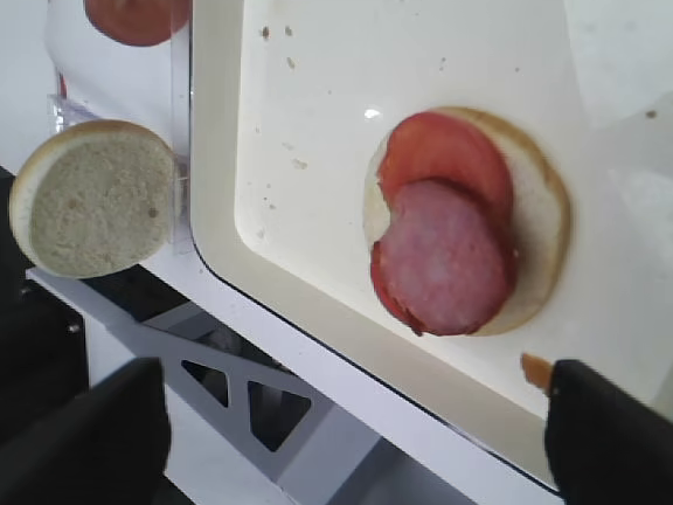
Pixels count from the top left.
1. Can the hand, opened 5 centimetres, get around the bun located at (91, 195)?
No
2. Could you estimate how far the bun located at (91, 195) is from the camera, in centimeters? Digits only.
30.5
